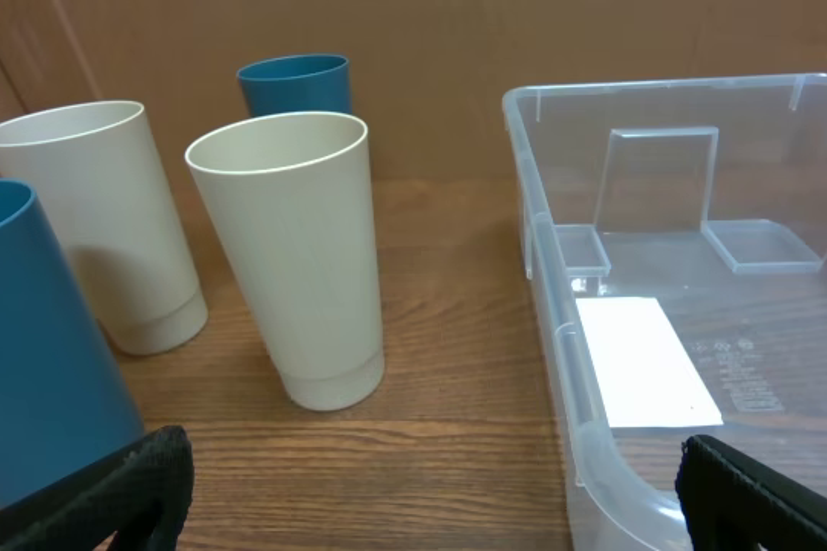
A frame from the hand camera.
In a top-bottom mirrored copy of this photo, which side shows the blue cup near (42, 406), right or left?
Left.

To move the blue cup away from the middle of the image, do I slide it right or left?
Left.

